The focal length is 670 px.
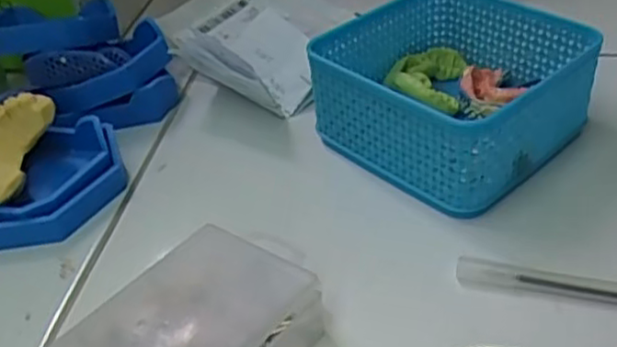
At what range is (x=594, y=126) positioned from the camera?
408 millimetres

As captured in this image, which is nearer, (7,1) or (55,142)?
(55,142)

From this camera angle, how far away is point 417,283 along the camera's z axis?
0.327 m

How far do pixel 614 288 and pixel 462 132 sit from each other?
101 millimetres

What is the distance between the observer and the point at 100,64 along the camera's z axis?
433 mm

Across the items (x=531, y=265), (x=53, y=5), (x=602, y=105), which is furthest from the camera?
(x=53, y=5)

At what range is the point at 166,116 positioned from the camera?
466 millimetres

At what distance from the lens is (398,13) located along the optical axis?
0.433 metres

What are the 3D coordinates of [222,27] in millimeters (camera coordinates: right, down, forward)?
(-63, -109, 509)

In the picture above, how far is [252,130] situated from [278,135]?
18 mm

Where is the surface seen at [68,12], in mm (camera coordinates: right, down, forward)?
(-164, -111, 478)

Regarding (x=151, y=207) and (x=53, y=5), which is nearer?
(x=151, y=207)

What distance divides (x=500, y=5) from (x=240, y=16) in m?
0.200

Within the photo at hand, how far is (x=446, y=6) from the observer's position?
45.0 centimetres

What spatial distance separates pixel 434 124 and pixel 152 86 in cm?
20.2

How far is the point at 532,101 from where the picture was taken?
1.109 ft

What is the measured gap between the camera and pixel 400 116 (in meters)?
0.347

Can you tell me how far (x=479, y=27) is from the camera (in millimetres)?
443

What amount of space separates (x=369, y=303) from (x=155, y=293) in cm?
9.8

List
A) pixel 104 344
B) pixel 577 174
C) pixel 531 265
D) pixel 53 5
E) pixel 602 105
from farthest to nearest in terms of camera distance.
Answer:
pixel 53 5
pixel 602 105
pixel 577 174
pixel 531 265
pixel 104 344

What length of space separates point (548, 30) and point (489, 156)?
4.54 inches

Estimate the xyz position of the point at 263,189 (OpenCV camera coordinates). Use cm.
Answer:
(-2.5, 0.9, 39.0)

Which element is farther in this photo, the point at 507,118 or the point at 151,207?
the point at 151,207
